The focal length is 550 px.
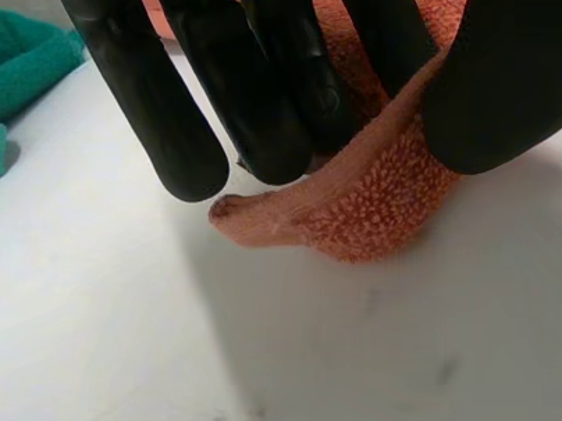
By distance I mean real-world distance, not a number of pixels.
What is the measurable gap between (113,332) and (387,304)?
0.09m

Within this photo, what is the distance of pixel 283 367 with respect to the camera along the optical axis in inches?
4.63

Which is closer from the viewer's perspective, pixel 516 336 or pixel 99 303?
pixel 516 336

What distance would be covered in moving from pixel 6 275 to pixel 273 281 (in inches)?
5.46

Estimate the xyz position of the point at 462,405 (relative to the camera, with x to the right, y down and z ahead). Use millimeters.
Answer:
(31, 33, 91)

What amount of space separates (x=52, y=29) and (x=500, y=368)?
1.460ft

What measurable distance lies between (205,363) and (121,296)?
50 mm

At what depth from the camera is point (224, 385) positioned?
12.3 centimetres

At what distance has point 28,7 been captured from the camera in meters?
0.58

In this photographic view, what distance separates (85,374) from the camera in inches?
6.04

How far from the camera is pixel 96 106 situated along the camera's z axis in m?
0.34

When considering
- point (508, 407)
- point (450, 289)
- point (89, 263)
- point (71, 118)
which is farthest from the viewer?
point (71, 118)

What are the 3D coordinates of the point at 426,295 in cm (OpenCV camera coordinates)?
(3.0, 1.7, 11.0)

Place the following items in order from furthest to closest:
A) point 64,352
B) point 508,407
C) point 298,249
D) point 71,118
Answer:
point 71,118 > point 64,352 > point 298,249 > point 508,407

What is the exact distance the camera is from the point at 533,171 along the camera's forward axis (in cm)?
11.6

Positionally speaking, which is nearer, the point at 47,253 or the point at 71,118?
the point at 47,253

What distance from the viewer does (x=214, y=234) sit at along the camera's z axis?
0.17 m

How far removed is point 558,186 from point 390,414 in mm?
58

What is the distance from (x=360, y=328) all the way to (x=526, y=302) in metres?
0.03

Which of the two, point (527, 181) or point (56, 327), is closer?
point (527, 181)

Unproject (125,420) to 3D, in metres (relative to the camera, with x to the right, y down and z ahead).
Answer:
(-0.036, 0.049, 0.133)

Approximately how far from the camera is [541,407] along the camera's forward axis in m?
0.08

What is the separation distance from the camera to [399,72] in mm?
140
